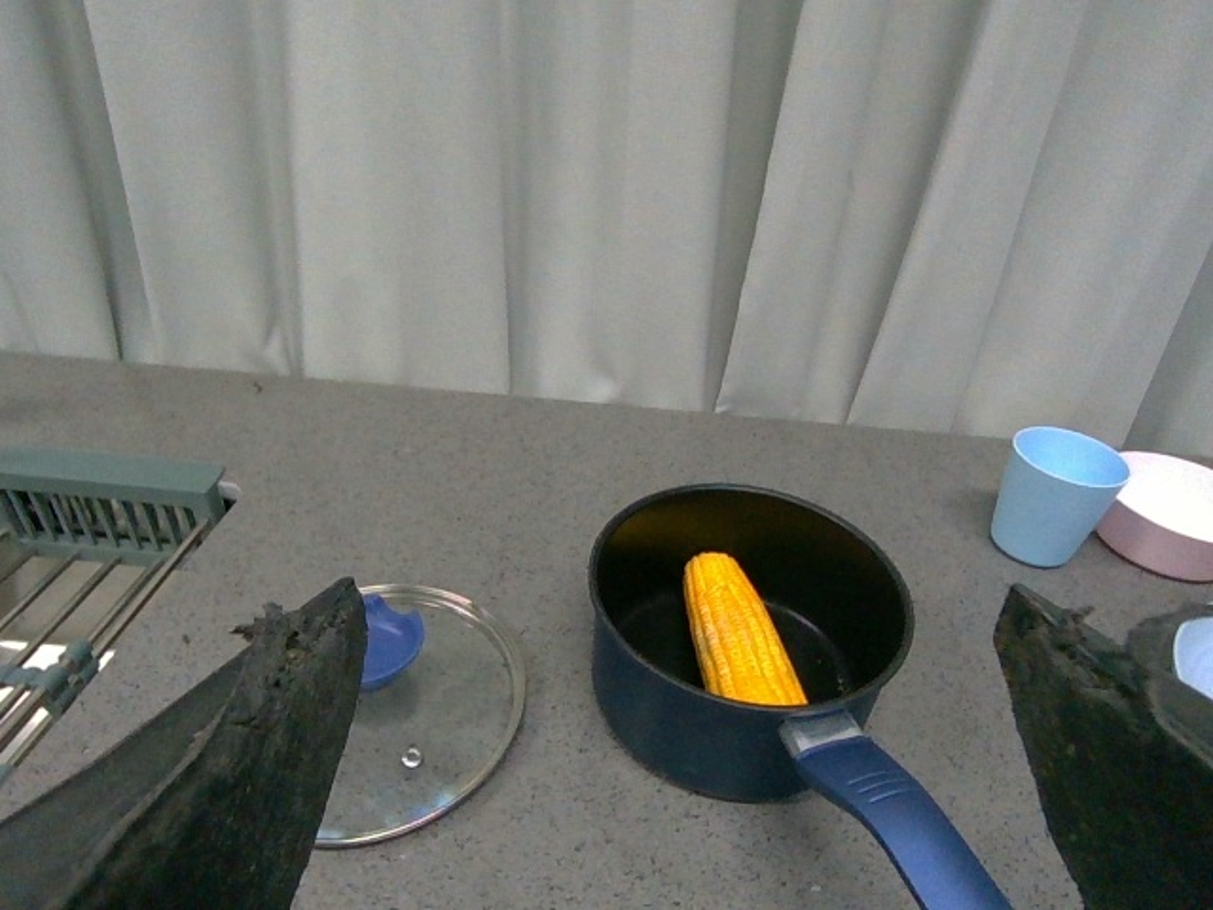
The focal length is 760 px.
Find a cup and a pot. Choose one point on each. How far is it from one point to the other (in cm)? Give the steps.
Cup: at (1064, 478), depth ≈ 51.3 cm
Pot: at (836, 596), depth ≈ 45.5 cm
Difference across the image ≈ 18.8 cm
Depth difference = 51.3 - 45.5 = 5.8 cm
Total distance = √(difference across the image² + depth difference²) = √(18.8² + 5.8²) = 19.7 cm
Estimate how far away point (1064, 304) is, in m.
0.645
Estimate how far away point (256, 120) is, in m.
0.625
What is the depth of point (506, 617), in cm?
48.4
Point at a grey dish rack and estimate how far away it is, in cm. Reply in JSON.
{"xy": [99, 526], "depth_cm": 62.1}
